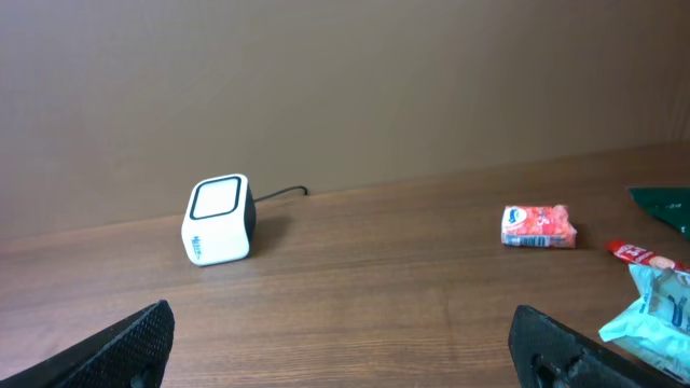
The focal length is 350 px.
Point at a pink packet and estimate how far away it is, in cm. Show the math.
Position in the image: (538, 225)
Edge pixels: (539, 206), (539, 247)
Apparent size = 247 - 206 = 41 px
Real size ≈ 4.9 cm
Distance from the camera = focal length × real size / apparent size = 350 × 4.9 / 41 = 41.8 cm
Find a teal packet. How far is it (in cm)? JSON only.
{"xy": [658, 307], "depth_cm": 27.1}
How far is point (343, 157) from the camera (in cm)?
61.8
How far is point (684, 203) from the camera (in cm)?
39.6
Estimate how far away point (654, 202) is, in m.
0.412
